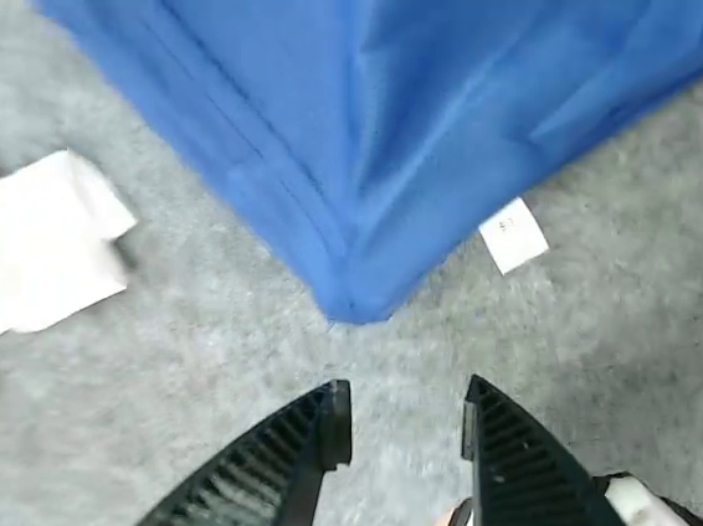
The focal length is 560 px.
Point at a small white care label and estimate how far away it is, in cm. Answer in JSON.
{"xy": [512, 237], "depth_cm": 18.2}
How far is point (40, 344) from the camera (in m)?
0.200
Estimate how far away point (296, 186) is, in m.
0.173
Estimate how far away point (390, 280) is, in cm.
18.0
